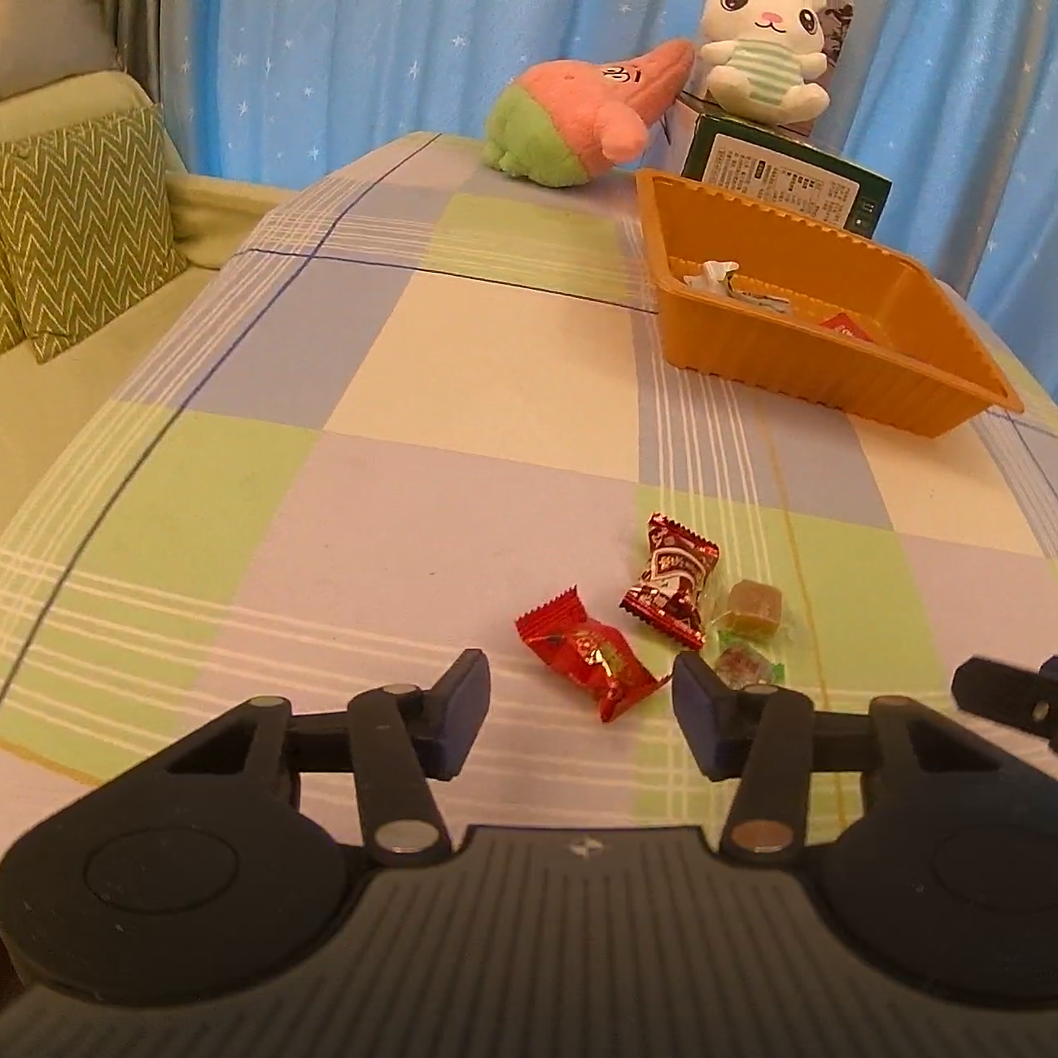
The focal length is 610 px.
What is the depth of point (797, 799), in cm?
6.6
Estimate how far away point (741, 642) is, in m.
0.212
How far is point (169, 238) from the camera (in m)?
0.860
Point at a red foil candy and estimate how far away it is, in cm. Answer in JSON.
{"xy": [581, 648], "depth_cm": 19.0}
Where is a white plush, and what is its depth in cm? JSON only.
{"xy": [762, 53], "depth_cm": 42.8}
